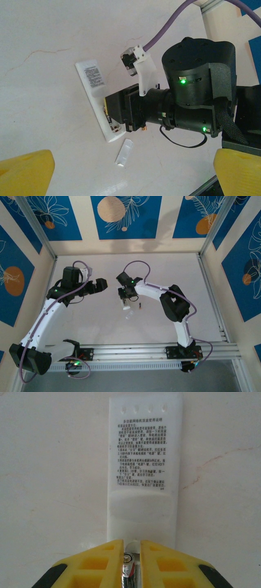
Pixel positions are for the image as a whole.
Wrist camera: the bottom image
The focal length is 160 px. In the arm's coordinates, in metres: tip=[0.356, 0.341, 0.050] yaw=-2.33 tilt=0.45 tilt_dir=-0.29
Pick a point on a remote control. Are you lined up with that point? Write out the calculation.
Remote control: pixel (143, 469)
Where the gripper would land: (135, 539)
Error right in the image ~ 0.004 m
Error up in the image ~ 0.045 m
Image right, in the arm's axes = (cos(yaw), sin(yaw)) = (cos(-2.33), sin(-2.33)) = (-0.688, -0.725)
Image up, in the arm's axes = (-sin(yaw), cos(yaw)) = (0.725, -0.688)
Move = error right * image right + error up * image up = 0.004 * (-0.688, -0.725) + 0.045 * (0.725, -0.688) = (0.030, -0.034) m
New position = tip + move = (0.356, 0.341) + (0.030, -0.034) = (0.386, 0.307) m
Distance to move = sqrt(0.030**2 + (-0.034)**2) = 0.045 m
Lined up (within 0.02 m)? 0.045 >= 0.02, so no
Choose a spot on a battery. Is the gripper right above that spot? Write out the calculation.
Battery: pixel (128, 568)
Where the gripper would land: (135, 539)
Error right in the image ~ -0.003 m
Error up in the image ~ -0.015 m
Image right, in the arm's axes = (cos(yaw), sin(yaw)) = (cos(-2.33), sin(-2.33)) = (-0.688, -0.725)
Image up, in the arm's axes = (-sin(yaw), cos(yaw)) = (0.725, -0.688)
Move = error right * image right + error up * image up = -0.003 * (-0.688, -0.725) + (-0.015) * (0.725, -0.688) = (-0.009, 0.012) m
New position = tip + move = (0.356, 0.341) + (-0.009, 0.012) = (0.347, 0.353) m
Distance to move = sqrt((-0.009)**2 + 0.012**2) = 0.015 m
Lined up (within 0.02 m)? 0.015 < 0.02, so yes
